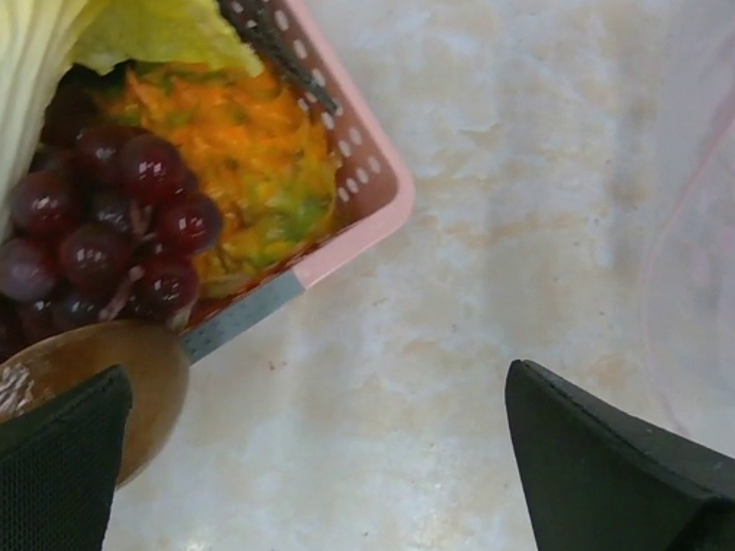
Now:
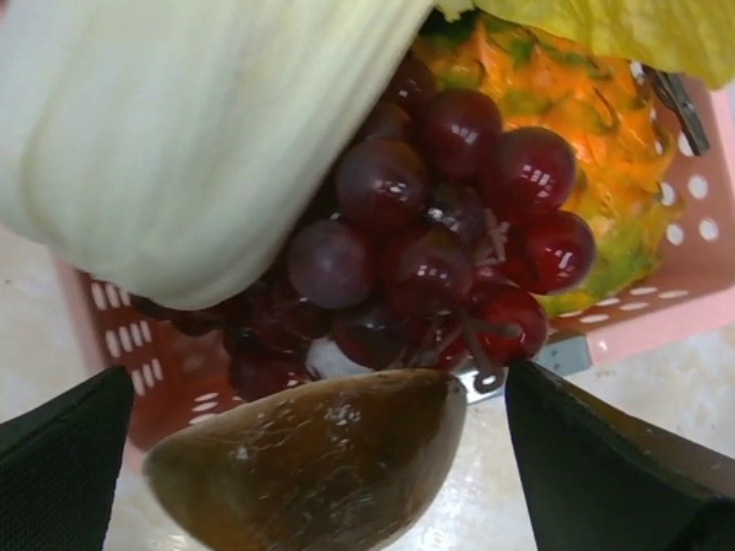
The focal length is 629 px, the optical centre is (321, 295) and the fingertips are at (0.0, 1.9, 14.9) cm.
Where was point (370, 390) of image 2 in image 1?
[58, 346]
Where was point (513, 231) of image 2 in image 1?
[155, 211]
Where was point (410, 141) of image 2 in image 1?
[69, 169]
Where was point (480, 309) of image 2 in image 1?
[147, 273]
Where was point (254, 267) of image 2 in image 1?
out of view
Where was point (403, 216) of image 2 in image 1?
[62, 222]
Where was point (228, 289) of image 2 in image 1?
out of view
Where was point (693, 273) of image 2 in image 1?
[374, 200]
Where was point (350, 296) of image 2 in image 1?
[39, 287]
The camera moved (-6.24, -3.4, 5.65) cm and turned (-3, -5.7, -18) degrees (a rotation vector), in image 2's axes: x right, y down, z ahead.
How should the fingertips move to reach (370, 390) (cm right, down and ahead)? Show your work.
In image 1: (58, 346)
Lens distortion: small
Corrected for the turn = (58, 346) rotated by (3, 5.7, 18) degrees = (130, 241)
Shift in x = 130 − 370 = -240 px
Pixels from centre = 130 − 321 = -191 px
Depth = (focal length × move right − pixels from centre × move ahead) / shift = (629 × (-6.24) − (-191) × 5.65) / (-240) = (-3924.96 − (-1079.15)) / (-240) = -2845.81 / (-240) = 11.9 cm
Right of the camera = (x − centre x) × depth / focal length = (370 − 321) × 11.9 / 629 = 0.9 cm
Down from the camera = (y − centre y) × depth / focal length = (390 − 295) × 11.9 / 629 = 1.8 cm
Offset = (right, down, depth) − fingertips = (0.9, 1.8, 11.9) − (0.0, 1.9, 14.9) = (0.9, -0.1, -3.0) cm
Between the fingers? no
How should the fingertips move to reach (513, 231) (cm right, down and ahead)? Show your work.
In image 1: (155, 211)
Lens distortion: small
Corrected for the turn = (155, 211) rotated by (3, 5.7, 18) degrees = (257, 142)
Shift in x = 257 − 513 = -256 px
Pixels from centre = 257 − 321 = -64 px
Depth = (focal length × move right − pixels from centre × move ahead) / shift = (629 × (-6.24) − (-64) × 5.65) / (-256) = (-3924.96 − (-361.6)) / (-256) = -3563.36 / (-256) = 13.9 cm
Right of the camera = (x − centre x) × depth / focal length = (513 − 321) × 13.9 / 629 = 4.2 cm
Down from the camera = (y − centre y) × depth / focal length = (231 − 295) × 13.9 / 629 = -1.4 cm
Offset = (right, down, depth) − fingertips = (4.2, -1.4, 13.9) − (0.0, 1.9, 14.9) = (4.2, -3.3, -1.0) cm
Between the fingers? no
